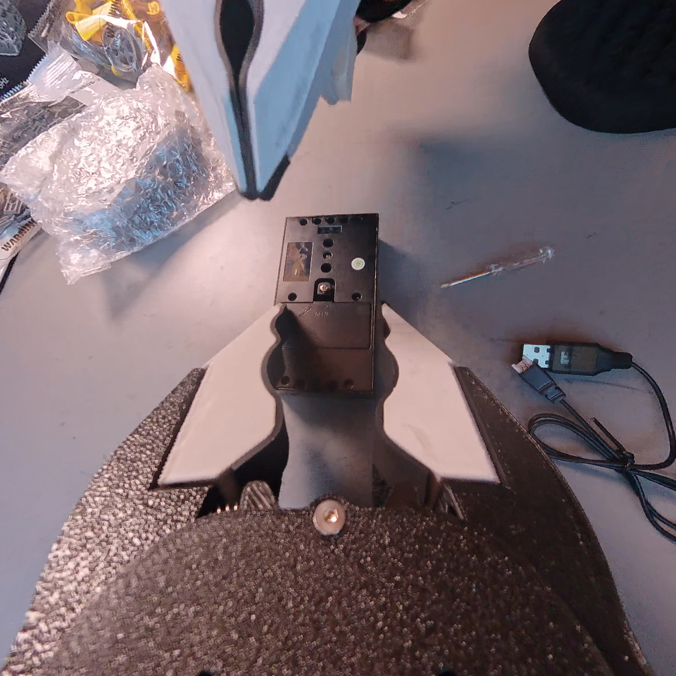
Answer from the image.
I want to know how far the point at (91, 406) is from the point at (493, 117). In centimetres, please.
33.2
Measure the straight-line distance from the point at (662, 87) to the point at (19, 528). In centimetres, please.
45.0
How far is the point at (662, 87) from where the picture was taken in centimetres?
16.7
